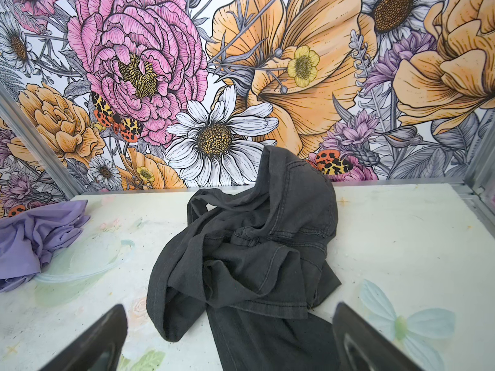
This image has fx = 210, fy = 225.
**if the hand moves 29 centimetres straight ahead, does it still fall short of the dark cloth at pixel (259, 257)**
nope

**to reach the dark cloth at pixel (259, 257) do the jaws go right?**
yep

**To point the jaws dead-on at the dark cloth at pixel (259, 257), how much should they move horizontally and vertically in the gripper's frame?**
right: 4.7 centimetres / down: 12.4 centimetres

